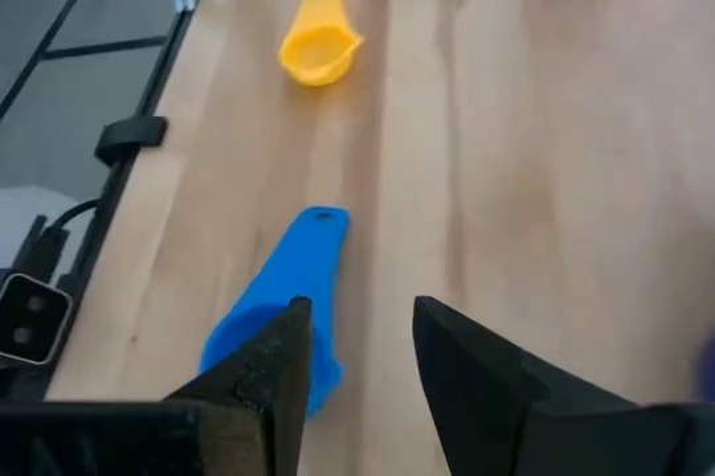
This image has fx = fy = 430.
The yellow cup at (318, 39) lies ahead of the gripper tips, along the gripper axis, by 0.241 m.
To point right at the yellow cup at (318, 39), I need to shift 0.012 m to the left and 0.083 m up.
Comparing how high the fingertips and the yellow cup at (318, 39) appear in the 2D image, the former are lower.
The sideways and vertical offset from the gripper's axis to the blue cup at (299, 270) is 0.021 m to the left and 0.034 m down.
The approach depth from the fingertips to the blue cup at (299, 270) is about 0.100 m.
